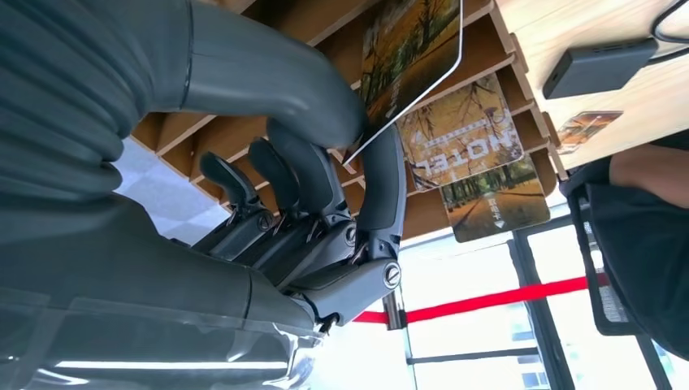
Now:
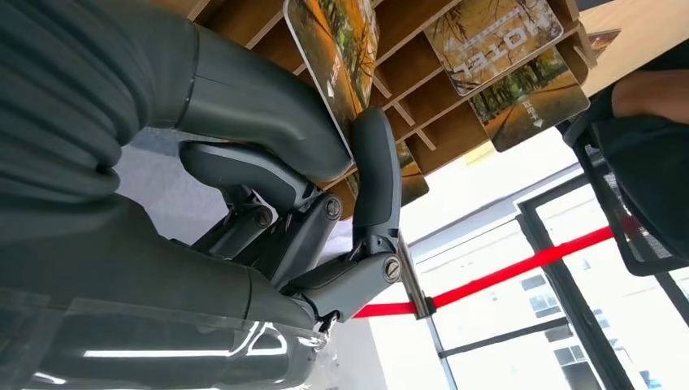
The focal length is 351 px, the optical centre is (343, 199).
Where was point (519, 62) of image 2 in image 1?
[478, 173]
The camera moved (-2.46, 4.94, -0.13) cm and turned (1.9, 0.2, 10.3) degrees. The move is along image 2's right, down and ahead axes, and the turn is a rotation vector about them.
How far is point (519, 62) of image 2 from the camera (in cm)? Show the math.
Match in image 1: (478, 173)
Lens distortion: small
With the camera's turn undone = (478, 173) rotated by (-1.9, -0.2, -10.3) degrees = (470, 161)
Shift in y = 161 - 62 = 99 px
Pixels from centre = 161 - 199 = -38 px
Depth = (focal length × move down - pixels from centre × move ahead) / shift = (351 × 4.94 - (-38) × (-0.13)) / 99 = (1733.94 - 4.94) / 99 = 1729 / 99 = 17.5 cm
